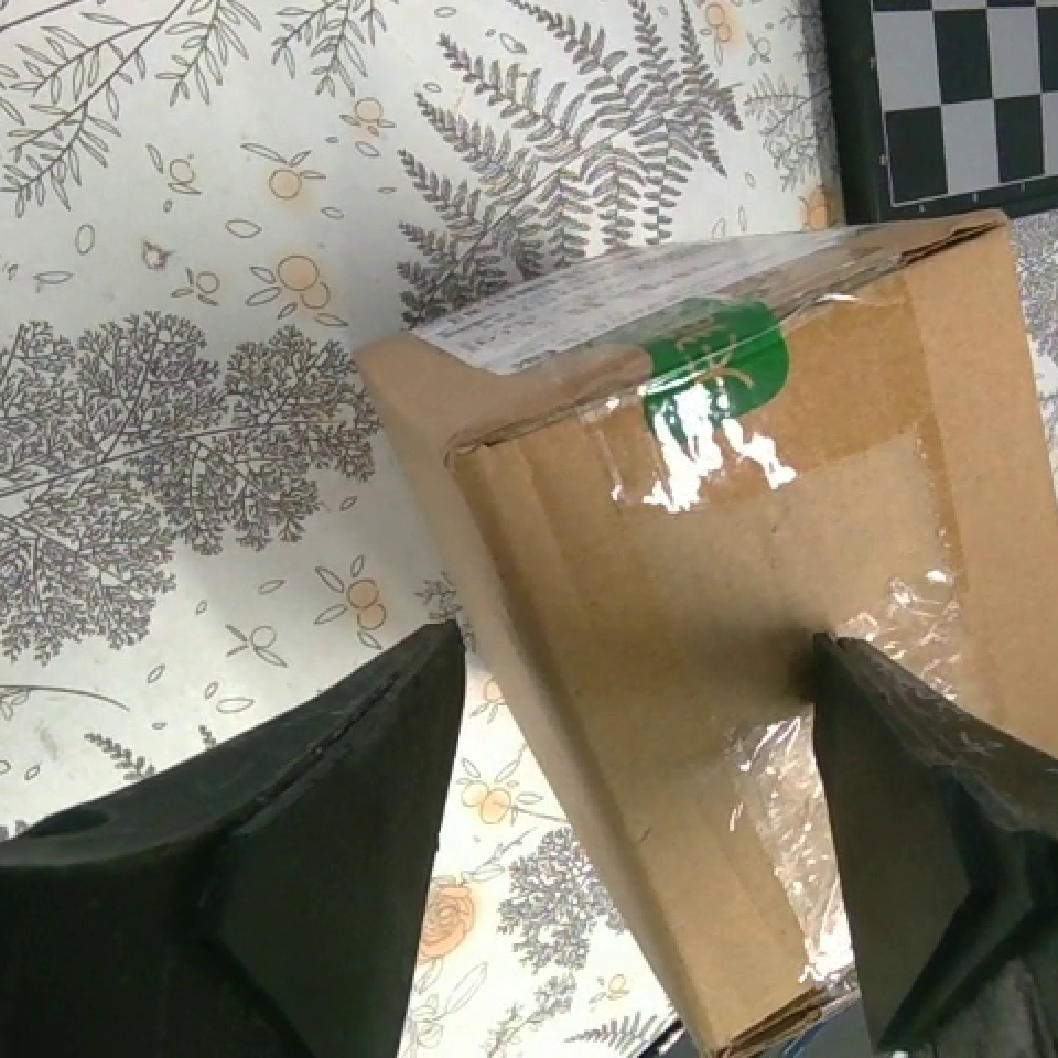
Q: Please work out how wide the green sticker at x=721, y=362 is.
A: 0.014 meters
